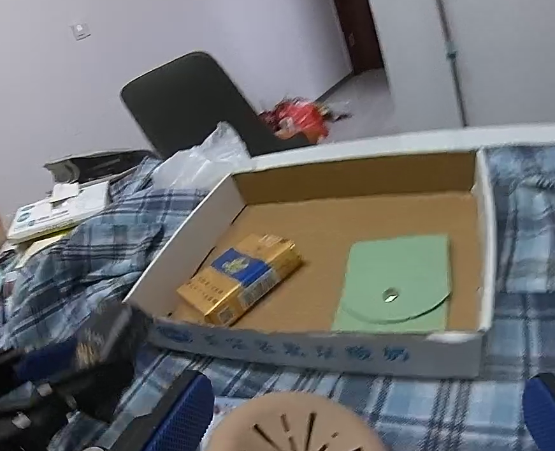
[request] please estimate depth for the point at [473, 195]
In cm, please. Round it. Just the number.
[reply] 29
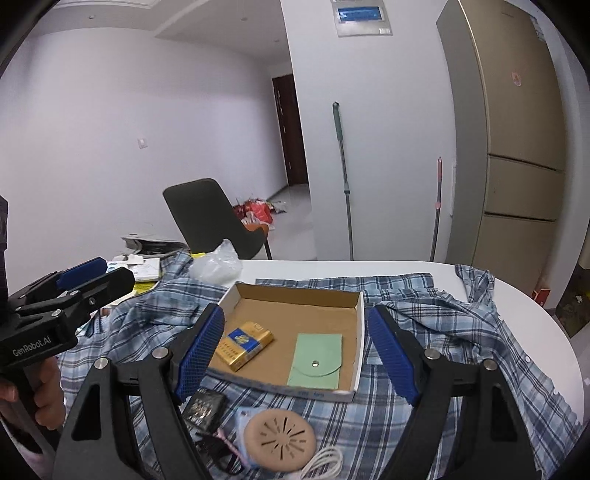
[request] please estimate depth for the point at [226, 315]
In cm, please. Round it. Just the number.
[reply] 39
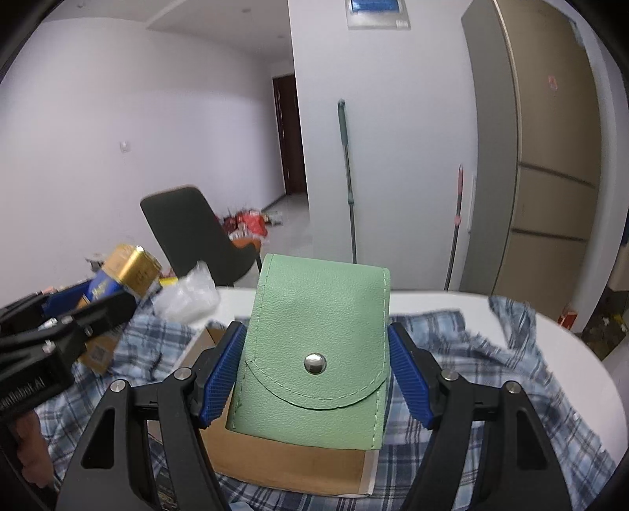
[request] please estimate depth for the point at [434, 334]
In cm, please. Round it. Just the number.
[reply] 32
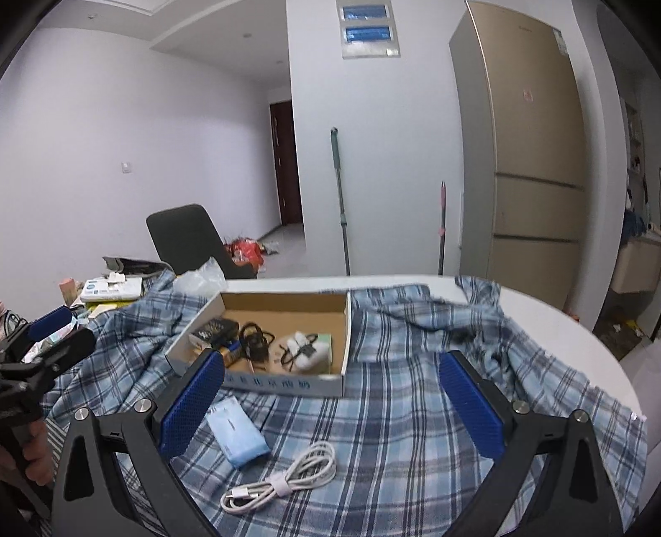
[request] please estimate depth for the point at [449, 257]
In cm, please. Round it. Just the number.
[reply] 144
